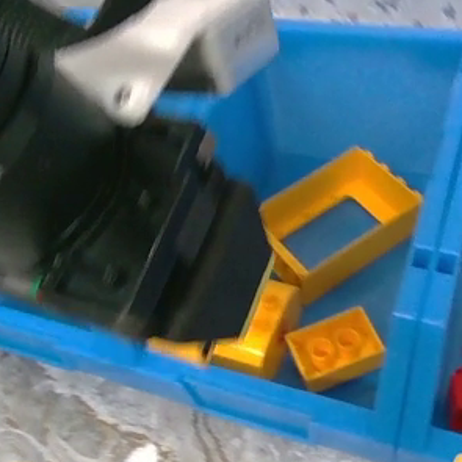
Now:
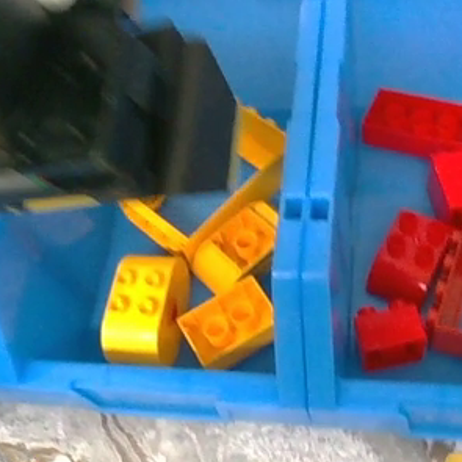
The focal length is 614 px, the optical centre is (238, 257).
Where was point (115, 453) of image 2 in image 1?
[200, 452]
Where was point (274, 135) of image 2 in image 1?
[403, 194]
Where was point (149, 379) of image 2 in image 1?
[250, 387]
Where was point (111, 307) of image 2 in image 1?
hidden
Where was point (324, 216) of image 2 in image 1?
[450, 271]
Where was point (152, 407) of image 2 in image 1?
[245, 416]
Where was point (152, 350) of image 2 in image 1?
[257, 362]
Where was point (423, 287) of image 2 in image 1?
out of view
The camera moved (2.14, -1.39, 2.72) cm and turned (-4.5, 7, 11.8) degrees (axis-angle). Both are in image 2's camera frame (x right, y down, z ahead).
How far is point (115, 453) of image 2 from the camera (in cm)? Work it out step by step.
Same point in image 1: (200, 452)
Lens distortion: small
Without the rotation = (200, 452) rotated by (4.5, -7, -11.8) degrees = (162, 413)
Disparity in x = 162 - 115 = 47 px
Pixels from centre = 162 - 238 = -76 px
Depth = (focal length × move right - pixels from centre × move ahead) / disparity = (614 × 2.14 - (-76) × 2.72) / 47 = (1313.96 - (-206.72)) / 47 = 1520.68 / 47 = 32.4 cm
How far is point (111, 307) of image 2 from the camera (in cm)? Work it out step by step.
Same point in image 1: hidden, so can't triangulate
Depth by eye ≈ 32.2 cm
